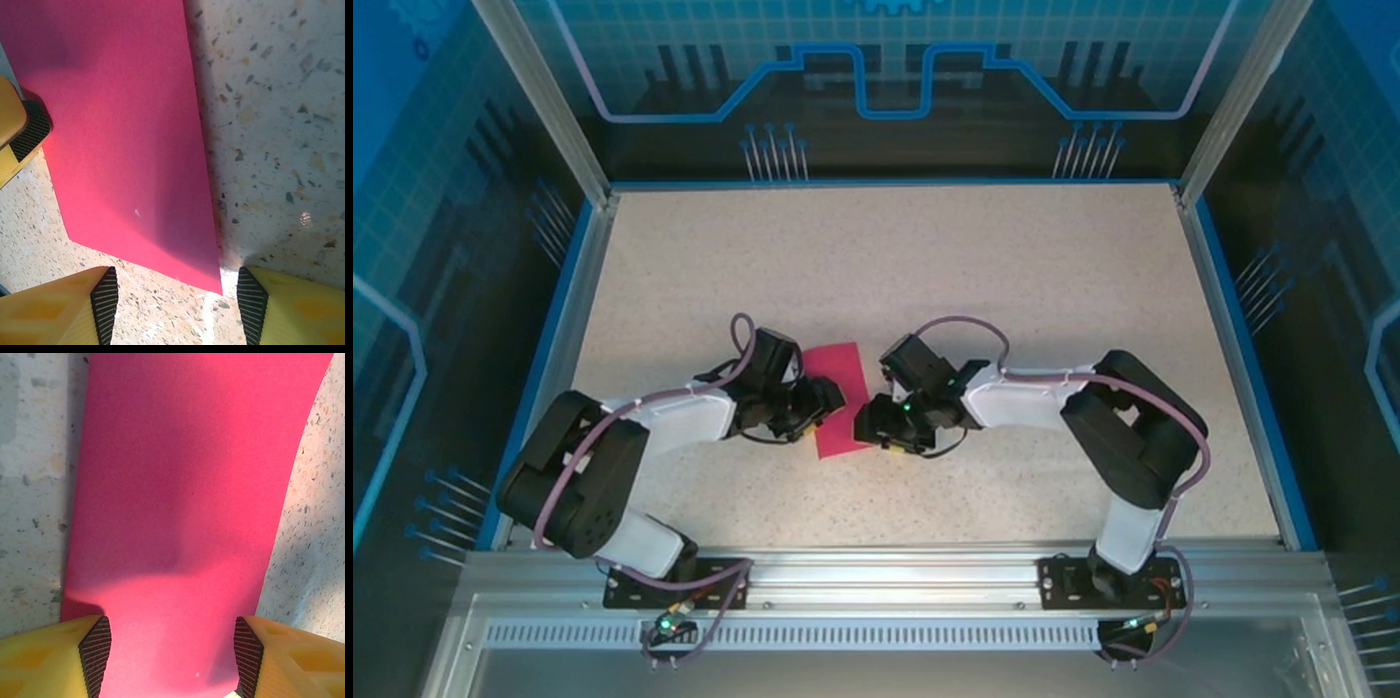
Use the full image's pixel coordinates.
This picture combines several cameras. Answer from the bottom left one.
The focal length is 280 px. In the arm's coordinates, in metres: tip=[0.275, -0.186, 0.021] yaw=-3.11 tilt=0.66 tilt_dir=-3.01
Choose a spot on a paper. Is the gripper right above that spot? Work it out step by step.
Paper: pixel (181, 497)
Where the gripper would land: (151, 609)
Offset right in the picture ≈ 0.013 m
Offset up in the picture ≈ 0.040 m
Picture right, in the arm's axes = (cos(yaw), sin(yaw)) = (cos(-3.11), sin(-3.11)) = (-1.000, -0.032)
Picture up, in the arm's axes = (-sin(yaw), cos(yaw)) = (0.032, -1.000)
Move = offset right * picture right + offset up * picture up = 0.013 * (-1.000, -0.032) + 0.040 * (0.032, -1.000) = (-0.012, -0.040) m
Goal = tip + move = (0.275, -0.186) + (-0.012, -0.040) = (0.263, -0.226) m
Length of the move = sqrt((-0.012)^2 + (-0.040)^2) = 0.042 m
Lined up (within 0.02 m)? 0.042 >= 0.02, so no
